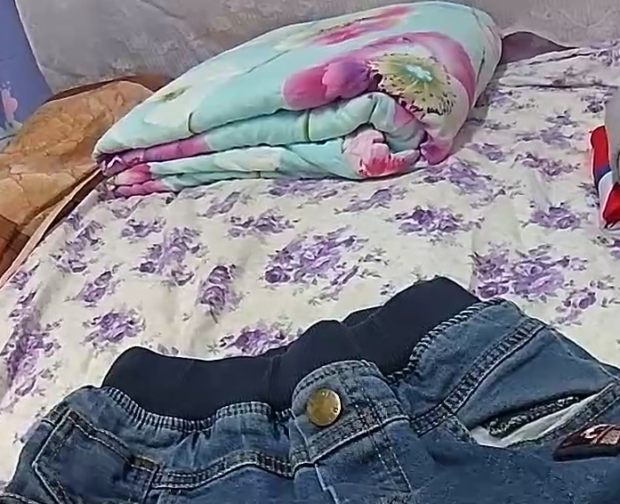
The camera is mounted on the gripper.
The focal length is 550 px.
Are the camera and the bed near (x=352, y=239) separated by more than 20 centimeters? yes
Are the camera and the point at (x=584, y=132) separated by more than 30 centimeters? yes
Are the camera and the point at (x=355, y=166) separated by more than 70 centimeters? no
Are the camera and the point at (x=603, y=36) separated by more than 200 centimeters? no
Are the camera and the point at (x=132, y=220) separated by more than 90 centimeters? no
